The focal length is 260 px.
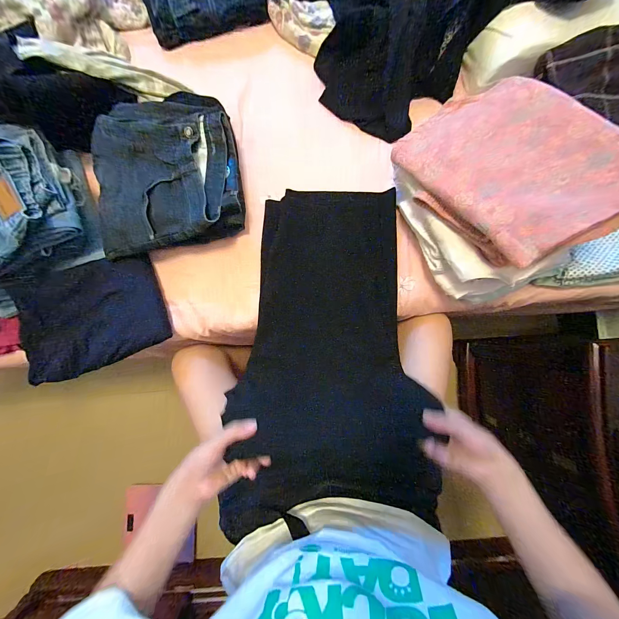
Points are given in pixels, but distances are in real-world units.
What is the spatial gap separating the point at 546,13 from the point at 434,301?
508 millimetres

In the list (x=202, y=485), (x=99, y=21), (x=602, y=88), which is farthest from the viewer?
(x=99, y=21)

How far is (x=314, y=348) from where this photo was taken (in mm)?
513

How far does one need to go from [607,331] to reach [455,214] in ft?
2.869

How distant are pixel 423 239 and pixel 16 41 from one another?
2.650ft

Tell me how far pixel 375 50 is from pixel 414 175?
1.058 ft

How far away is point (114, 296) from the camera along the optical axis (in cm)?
50.3

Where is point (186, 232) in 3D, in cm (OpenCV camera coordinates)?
(-21.5, -13.5, 45.6)

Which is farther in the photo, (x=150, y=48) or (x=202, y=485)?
(x=150, y=48)

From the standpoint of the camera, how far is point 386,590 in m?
0.259

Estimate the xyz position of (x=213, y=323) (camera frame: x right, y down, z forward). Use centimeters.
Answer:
(-19.5, 2.8, 53.1)

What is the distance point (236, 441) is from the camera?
0.315 m

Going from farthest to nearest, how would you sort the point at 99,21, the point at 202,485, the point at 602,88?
the point at 99,21, the point at 602,88, the point at 202,485

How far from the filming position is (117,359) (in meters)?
0.514

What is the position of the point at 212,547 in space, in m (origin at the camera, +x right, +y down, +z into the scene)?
(-0.189, 0.463, 0.509)

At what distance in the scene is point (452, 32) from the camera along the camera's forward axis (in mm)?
487

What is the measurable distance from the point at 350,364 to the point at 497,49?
64.2 cm

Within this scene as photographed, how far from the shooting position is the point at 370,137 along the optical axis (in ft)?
1.782

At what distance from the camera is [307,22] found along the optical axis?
53.0 cm

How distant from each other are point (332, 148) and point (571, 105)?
37.0 centimetres

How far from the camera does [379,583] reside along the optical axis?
0.266 meters

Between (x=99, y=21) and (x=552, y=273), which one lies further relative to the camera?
(x=99, y=21)

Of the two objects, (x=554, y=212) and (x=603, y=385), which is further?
(x=603, y=385)
